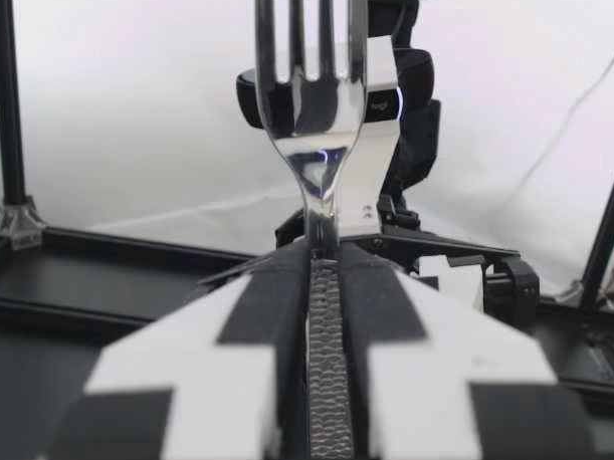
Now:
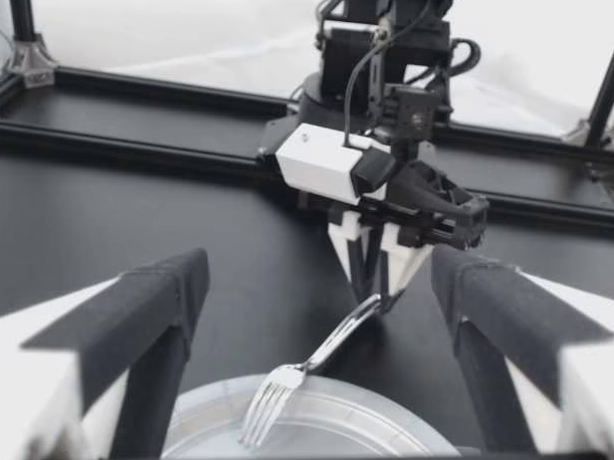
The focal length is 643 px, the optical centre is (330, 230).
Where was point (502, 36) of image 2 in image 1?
[492, 191]
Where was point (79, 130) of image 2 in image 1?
[62, 298]
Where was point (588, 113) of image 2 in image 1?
[581, 274]
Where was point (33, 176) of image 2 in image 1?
[9, 356]
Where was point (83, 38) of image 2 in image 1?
[75, 195]
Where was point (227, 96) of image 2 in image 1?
[216, 257]
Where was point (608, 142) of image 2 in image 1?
[603, 303]
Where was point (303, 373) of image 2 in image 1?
out of view
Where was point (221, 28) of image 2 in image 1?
[213, 182]
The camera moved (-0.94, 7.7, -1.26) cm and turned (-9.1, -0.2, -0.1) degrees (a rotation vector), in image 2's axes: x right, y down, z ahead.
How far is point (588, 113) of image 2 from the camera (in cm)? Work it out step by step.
Match in image 1: (581, 274)
Lens distortion: small
Corrected for the turn = (581, 274) rotated by (9.1, 0.2, 0.1) degrees = (584, 172)
Disparity in y = 172 - 113 = 59 px
Pixels from centre = 172 - 230 = -58 px
Depth = (focal length · move down - pixels from centre · move ahead) / disparity = (643 · 7.7 - (-58) · (-1.26)) / 59 = (4951.1 - 73.08) / 59 = 4878.02 / 59 = 82.7 cm
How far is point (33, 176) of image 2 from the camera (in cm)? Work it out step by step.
Match in image 1: (9, 356)
Lens distortion: small
Corrected for the turn = (9, 356) rotated by (9.1, 0.2, 0.1) degrees = (17, 252)
Disparity in y = 252 - 176 = 76 px
Pixels from centre = 252 - 230 = 22 px
Depth = (focal length · move down - pixels from centre · move ahead) / disparity = (643 · 7.7 - 22 · (-1.26)) / 76 = (4951.1 - (-27.72)) / 76 = 4978.82 / 76 = 65.5 cm
